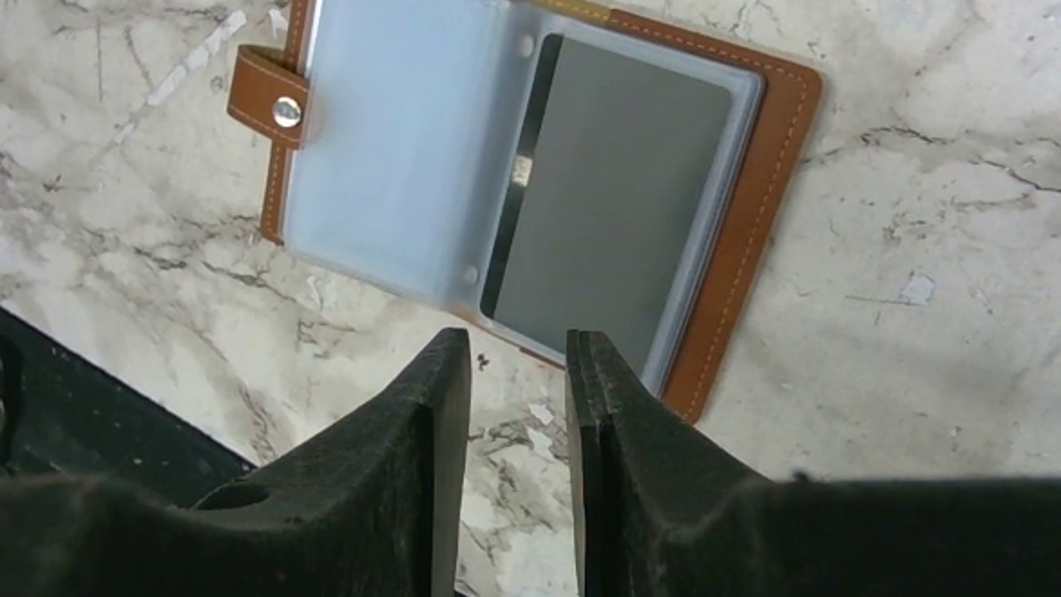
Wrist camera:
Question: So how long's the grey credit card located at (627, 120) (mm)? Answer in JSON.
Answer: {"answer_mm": 84}

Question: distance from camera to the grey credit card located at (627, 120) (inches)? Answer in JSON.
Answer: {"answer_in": 8.0}

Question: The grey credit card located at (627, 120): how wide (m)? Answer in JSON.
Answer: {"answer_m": 0.052}

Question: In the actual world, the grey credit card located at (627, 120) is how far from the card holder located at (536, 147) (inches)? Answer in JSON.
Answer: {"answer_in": 1.1}

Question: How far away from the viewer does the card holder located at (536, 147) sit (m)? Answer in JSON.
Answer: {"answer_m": 0.216}

